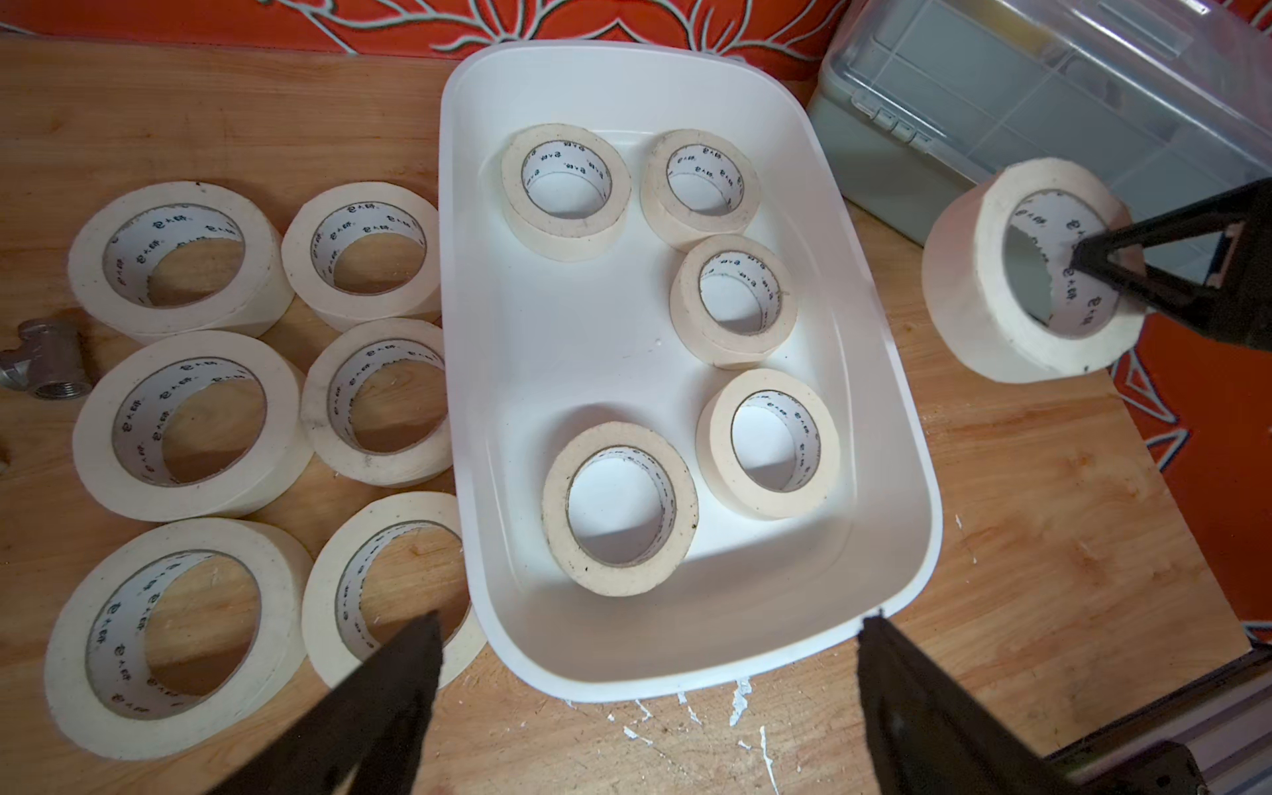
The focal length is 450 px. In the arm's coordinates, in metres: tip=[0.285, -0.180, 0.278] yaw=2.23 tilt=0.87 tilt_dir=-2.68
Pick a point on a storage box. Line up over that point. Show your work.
Storage box: pixel (585, 344)
Spot straight below the gripper: (563, 591)
Offset right in the image ≈ 0.008 m
Offset up in the image ≈ 0.187 m
Image right, in the arm's axes = (cos(yaw), sin(yaw)) = (cos(2.23), sin(2.23)) = (-0.612, 0.790)
Image up, in the arm's axes = (-sin(yaw), cos(yaw)) = (-0.790, -0.612)
Move = offset right · image right + offset up · image up = 0.008 · (-0.612, 0.790) + 0.187 · (-0.790, -0.612) = (-0.153, -0.108) m
New position = tip + move = (0.285, -0.180) + (-0.153, -0.108) = (0.132, -0.288) m
Length of the move = √((-0.153)² + (-0.108)²) = 0.187 m
Lined up already (within 0.02 m)? 0.187 ≥ 0.02, so no
